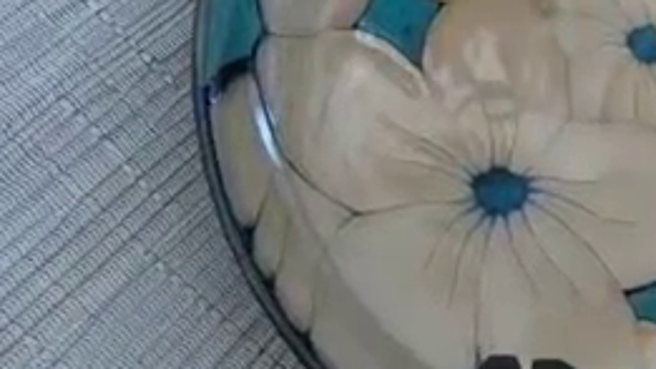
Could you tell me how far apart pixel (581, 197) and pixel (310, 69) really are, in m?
0.089 m.

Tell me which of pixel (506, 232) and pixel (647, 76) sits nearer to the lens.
Pixel (506, 232).

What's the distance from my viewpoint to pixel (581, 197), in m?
0.238 m.

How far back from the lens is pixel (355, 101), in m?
0.219 m.

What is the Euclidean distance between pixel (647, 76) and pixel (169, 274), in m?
0.164 m.

